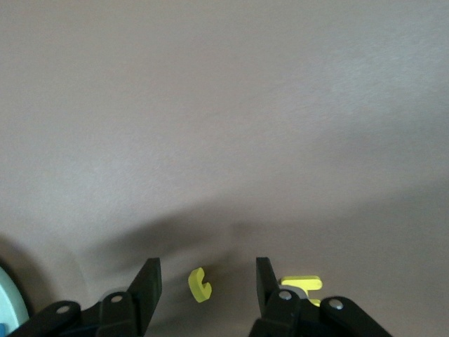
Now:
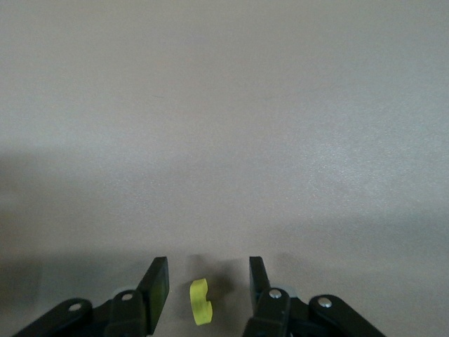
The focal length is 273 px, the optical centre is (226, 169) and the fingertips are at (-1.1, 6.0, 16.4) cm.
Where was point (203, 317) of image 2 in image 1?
[202, 297]
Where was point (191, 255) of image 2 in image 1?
[187, 246]
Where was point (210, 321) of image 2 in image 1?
[209, 298]
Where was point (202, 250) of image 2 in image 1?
[198, 240]
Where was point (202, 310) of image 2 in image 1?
[201, 292]
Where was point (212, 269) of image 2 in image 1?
[210, 254]
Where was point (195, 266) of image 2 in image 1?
[192, 253]
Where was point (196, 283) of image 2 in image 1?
[192, 273]
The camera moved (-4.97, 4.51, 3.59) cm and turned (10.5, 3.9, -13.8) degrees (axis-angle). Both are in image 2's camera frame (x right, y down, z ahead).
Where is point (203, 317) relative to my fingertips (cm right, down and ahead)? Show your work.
Same point in image 1: (202, 297)
Lens distortion: small
With the camera's turn undone = (202, 297) rotated by (-10.5, -3.9, 13.8) degrees = (139, 353)
Parallax in x = 139 − 203 = -64 px
Pixels from centre = 139 − 226 = -87 px
Depth = (focal length × move right − pixels from centre × move ahead) / parallax = (273 × (-4.97) − (-87) × 3.59) / (-64) = (-1356.81 − (-312.33)) / (-64) = -1044.48 / (-64) = 16.3 cm
Right of the camera = (x − centre x) × depth / focal length = (203 − 226) × 16.3 / 273 = -1.4 cm
Down from the camera = (y − centre y) × depth / focal length = (317 − 169) × 16.3 / 273 = 8.8 cm
From the fingertips = (right, down, depth) − fingertips = (-1.4, 8.8, 16.3) − (-1.1, 6.0, 16.4) = (-0.3, 2.8, -0.1) cm
Is that point where the fingertips would close? no
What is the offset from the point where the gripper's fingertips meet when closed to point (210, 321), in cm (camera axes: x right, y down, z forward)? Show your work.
Same point in image 1: (209, 298)
Lens distortion: small
With the camera's turn undone = (209, 298) rotated by (-10.5, -3.9, 13.8) degrees = (147, 356)
Parallax in x = 147 − 210 = -63 px
Pixels from centre = 147 − 226 = -79 px
Depth = (focal length × move right − pixels from centre × move ahead) / parallax = (273 × (-4.97) − (-79) × 3.59) / (-63) = (-1356.81 − (-283.61)) / (-63) = -1073.2 / (-63) = 17.0 cm
Right of the camera = (x − centre x) × depth / focal length = (210 − 226) × 17.0 / 273 = -1.0 cm
Down from the camera = (y − centre y) × depth / focal length = (321 − 169) × 17.0 / 273 = 9.5 cm
From the fingertips = (right, down, depth) − fingertips = (-1.0, 9.5, 17.0) − (-1.1, 6.0, 16.4) = (0.1, 3.5, 0.6) cm
Is that point where the fingertips would close? no
